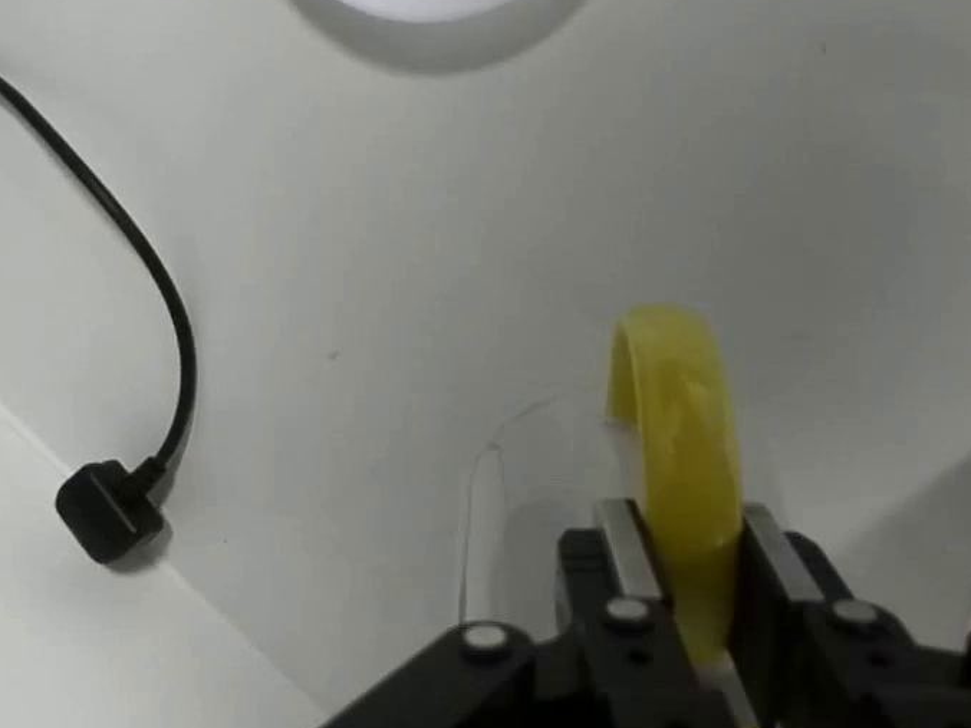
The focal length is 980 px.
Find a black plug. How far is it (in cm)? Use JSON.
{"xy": [111, 517], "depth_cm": 50.7}
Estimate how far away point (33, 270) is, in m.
0.526
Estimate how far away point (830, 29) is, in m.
0.282
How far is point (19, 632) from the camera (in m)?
0.501
